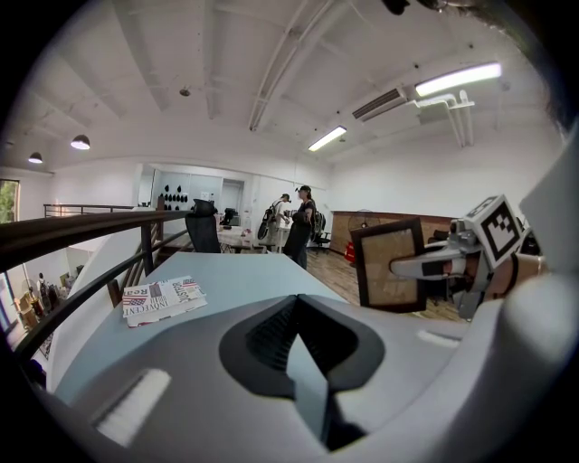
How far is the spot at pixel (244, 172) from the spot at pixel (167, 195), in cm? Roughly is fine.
310 centimetres
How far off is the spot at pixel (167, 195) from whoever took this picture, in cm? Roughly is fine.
370 centimetres
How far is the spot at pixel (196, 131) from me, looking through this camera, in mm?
2612 millimetres
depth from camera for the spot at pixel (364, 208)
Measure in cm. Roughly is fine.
327 centimetres
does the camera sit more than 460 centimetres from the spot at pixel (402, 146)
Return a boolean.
false
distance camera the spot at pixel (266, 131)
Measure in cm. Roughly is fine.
337 centimetres
